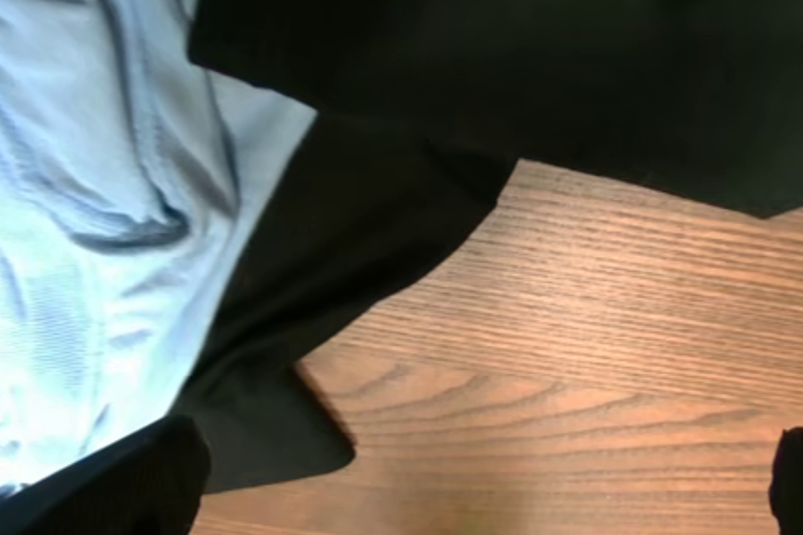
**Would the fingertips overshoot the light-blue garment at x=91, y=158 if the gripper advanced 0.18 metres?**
yes

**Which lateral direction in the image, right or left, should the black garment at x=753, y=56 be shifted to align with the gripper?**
left

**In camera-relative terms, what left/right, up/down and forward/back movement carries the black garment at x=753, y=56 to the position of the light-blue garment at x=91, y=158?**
left 0.182 metres, down 0.028 metres, back 0.002 metres

